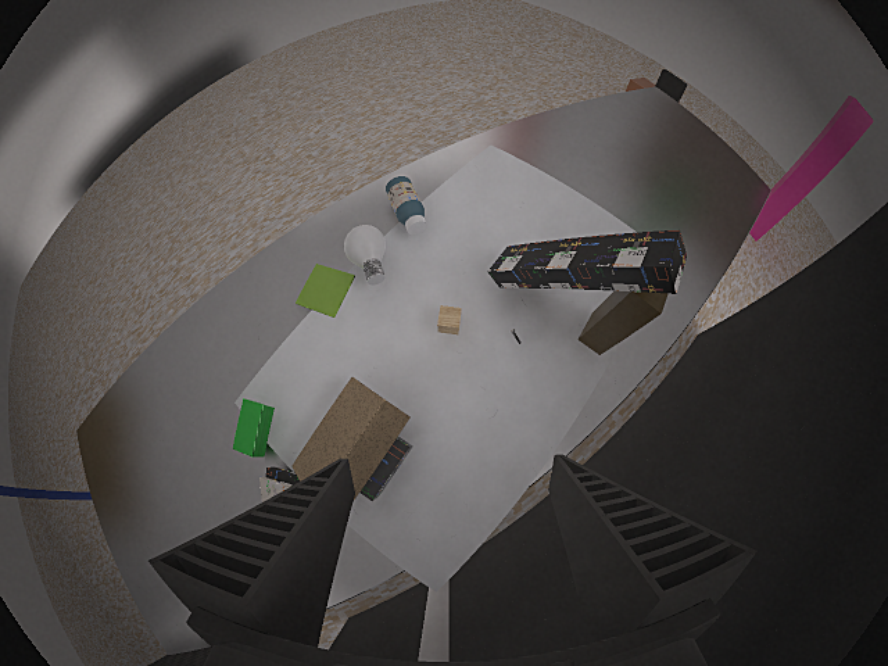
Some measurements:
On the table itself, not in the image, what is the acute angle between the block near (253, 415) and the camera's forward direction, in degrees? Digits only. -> 12
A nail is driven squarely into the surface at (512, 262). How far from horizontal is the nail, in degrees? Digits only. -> 41
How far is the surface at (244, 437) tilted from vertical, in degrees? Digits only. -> 90
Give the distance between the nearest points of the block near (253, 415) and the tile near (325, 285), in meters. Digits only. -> 0.15
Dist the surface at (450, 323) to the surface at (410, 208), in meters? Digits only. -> 0.18
